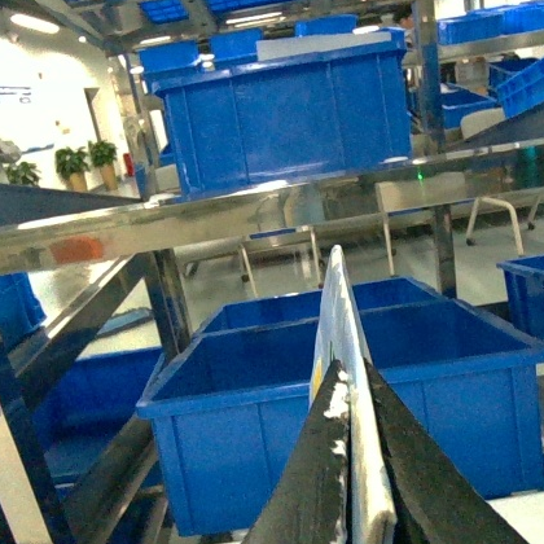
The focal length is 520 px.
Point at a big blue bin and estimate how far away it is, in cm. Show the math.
Location: (298, 117)
Edge pixels: (169, 137), (404, 100)
Size in pixels = √((404 − 169)² + (137 − 100)²) = 238 px
True size ≈ 32.6 cm
Distance from the camera = focal length × true size ÷ size in pixels = 520 × 32.6 ÷ 238 = 71.2 cm
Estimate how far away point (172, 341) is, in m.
1.258
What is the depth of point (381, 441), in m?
0.077
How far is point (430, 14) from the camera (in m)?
1.054
